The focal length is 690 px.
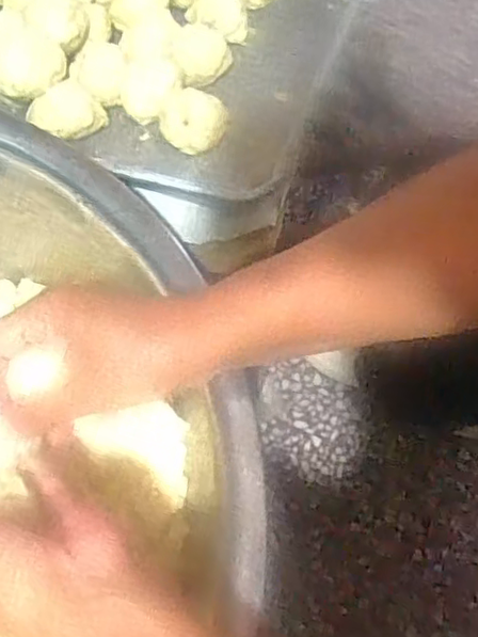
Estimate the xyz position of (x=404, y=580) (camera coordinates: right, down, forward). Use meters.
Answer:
(0.172, 0.271, 0.733)

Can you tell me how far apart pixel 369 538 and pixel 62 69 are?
557mm

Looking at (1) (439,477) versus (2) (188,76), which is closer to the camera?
(2) (188,76)

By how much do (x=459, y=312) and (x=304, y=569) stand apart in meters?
0.475

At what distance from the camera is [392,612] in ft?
2.366

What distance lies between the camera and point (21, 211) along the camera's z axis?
481 mm

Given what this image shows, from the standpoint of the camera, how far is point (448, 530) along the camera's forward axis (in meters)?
0.750

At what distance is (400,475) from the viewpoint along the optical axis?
0.779m

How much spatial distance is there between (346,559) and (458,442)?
18.5cm

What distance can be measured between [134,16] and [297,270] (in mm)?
346

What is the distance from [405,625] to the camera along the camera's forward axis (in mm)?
716

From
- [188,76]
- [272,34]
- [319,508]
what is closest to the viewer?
[188,76]

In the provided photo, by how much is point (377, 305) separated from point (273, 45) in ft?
1.101

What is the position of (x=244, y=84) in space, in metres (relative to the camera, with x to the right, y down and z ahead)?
(0.005, -0.191, 0.550)

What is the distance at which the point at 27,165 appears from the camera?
0.454m

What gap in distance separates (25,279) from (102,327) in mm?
219

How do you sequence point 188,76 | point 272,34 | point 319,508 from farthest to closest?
point 319,508 > point 272,34 > point 188,76

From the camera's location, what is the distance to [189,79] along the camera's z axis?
1.731 ft

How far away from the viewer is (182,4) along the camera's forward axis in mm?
584

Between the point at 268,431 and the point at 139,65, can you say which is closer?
the point at 139,65

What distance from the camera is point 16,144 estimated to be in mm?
459

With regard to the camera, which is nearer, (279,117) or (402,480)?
(279,117)

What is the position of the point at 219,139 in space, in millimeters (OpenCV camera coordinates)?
(-15, -135, 507)
